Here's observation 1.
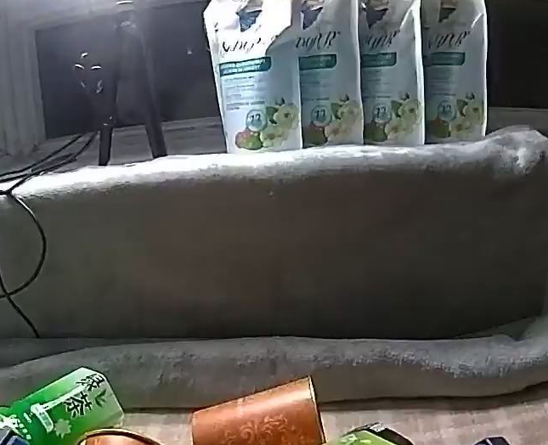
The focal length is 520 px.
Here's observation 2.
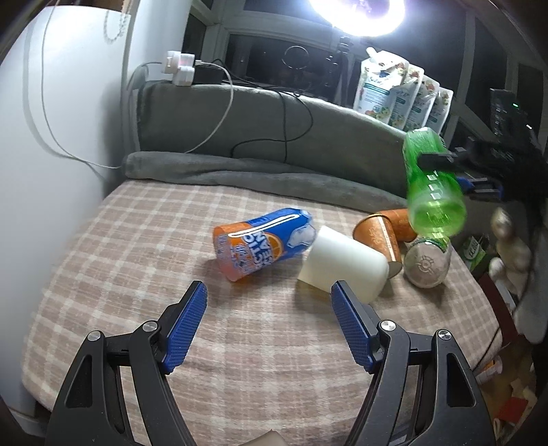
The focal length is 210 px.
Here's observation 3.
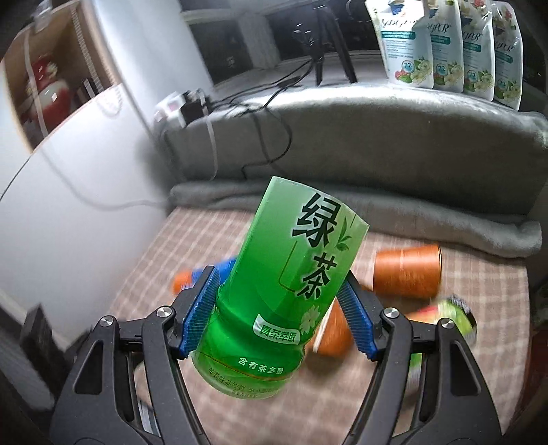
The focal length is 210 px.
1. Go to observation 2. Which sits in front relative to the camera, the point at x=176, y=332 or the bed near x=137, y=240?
point at x=176, y=332
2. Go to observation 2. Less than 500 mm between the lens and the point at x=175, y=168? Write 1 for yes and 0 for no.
1
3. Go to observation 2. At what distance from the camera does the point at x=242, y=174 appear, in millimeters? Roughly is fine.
407
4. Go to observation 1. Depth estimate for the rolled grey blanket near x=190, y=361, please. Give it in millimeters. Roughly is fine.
427
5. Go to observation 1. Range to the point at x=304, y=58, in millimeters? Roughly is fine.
531
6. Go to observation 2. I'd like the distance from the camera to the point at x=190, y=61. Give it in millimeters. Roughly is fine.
310
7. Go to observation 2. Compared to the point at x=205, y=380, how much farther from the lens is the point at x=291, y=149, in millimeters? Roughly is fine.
265
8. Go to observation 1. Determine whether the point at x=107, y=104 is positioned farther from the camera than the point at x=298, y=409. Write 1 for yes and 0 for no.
1
